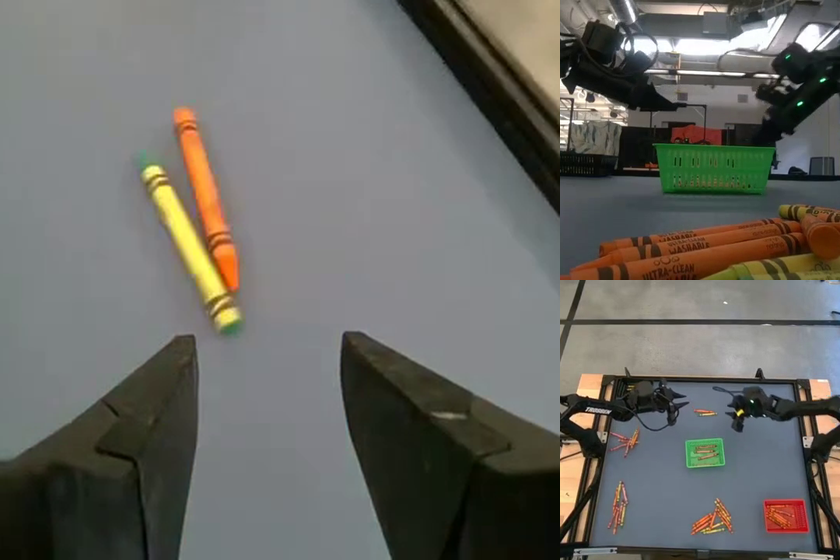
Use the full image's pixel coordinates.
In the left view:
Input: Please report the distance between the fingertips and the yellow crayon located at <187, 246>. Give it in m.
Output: The gap is 0.096 meters.
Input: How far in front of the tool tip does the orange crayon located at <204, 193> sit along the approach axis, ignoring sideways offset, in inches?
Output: 4.4 inches in the pointing direction.
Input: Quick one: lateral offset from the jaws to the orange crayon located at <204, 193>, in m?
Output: Looks like 0.017 meters to the left.
